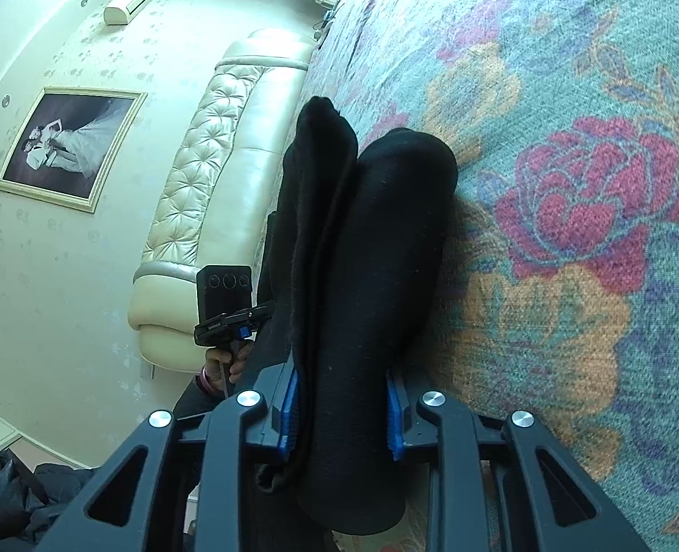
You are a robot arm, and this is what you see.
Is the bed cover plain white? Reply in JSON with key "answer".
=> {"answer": "no"}
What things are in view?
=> In view are a black folded garment, a floral bedspread, a cream tufted headboard, a framed wedding picture, a gripper, and a hand holding a device with a phone-like top.
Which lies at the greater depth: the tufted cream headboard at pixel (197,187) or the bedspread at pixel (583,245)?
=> tufted cream headboard
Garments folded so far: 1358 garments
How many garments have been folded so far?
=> So far, 1358 garments have been folded.
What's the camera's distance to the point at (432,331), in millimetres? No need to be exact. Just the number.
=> 121
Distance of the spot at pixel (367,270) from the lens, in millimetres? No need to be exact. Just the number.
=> 99
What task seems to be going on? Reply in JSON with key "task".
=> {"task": "handling or folding a black garment on a bed"}
